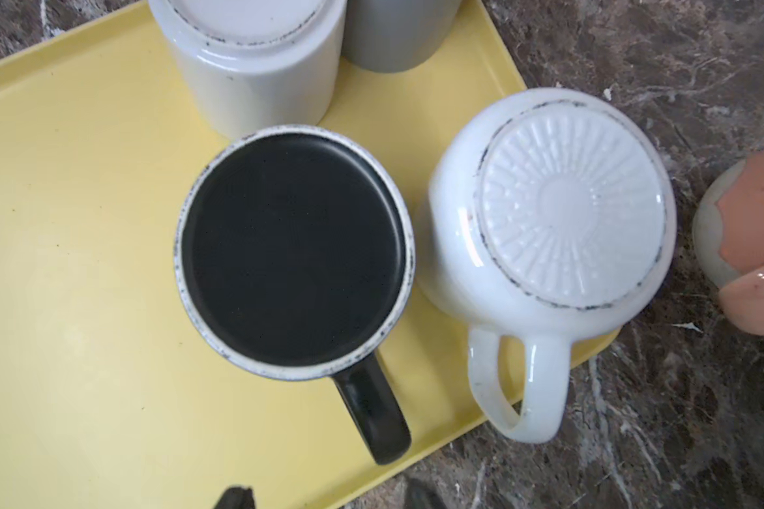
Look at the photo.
Suppose someone exchanges the positions of the handle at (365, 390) and the cream mug at (547, 241); where would the handle sit relative to the cream mug at (547, 241) in the photo, right or left?
1) right
2) left
1

To tow the cream mug at (547, 241) over to the black mug at (296, 244), which way should the robot drag it, left or right?
1) right
2) left
2

If the items were numbered upward starting from the bottom of the picture, which of the black mug at (296, 244) or the handle gets the larger number?
1) the handle
2) the black mug
2

